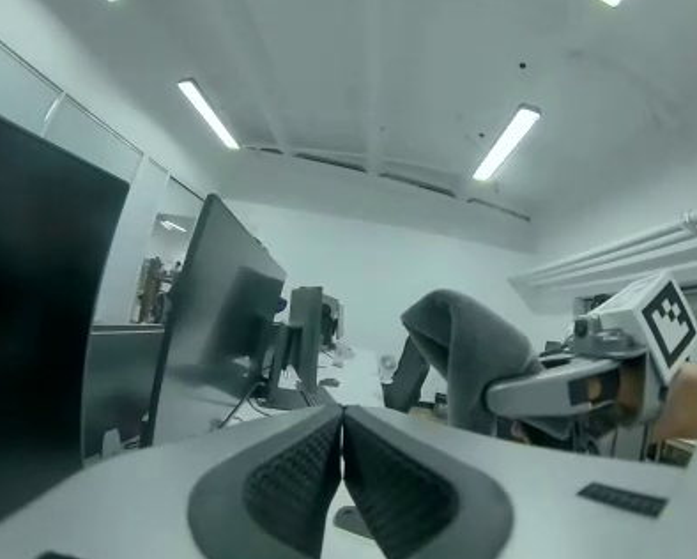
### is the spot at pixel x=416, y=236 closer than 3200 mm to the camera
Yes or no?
No

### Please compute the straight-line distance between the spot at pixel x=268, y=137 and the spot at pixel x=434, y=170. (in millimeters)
2707

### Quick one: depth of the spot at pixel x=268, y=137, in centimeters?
393

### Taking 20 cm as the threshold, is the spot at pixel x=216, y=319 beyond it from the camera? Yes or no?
Yes

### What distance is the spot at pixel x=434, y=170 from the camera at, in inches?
152

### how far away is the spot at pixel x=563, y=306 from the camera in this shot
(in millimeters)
3171

